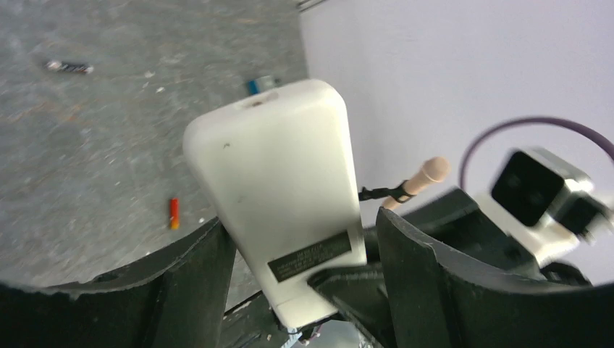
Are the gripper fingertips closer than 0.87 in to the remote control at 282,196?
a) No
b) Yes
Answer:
a
